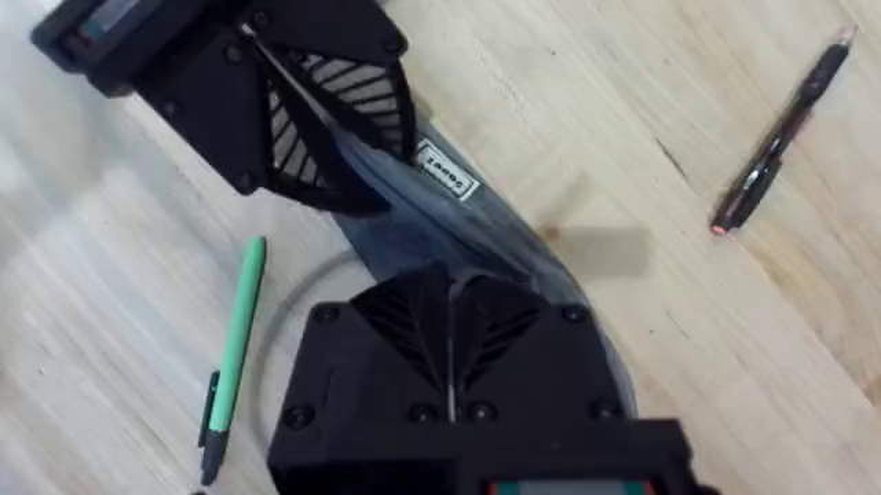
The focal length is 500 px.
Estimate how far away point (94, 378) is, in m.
0.292
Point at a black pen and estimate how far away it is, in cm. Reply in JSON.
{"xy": [778, 138], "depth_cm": 29.4}
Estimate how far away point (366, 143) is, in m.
0.210
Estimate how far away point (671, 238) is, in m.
0.300
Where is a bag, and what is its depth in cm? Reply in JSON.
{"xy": [461, 234], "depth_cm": 23.0}
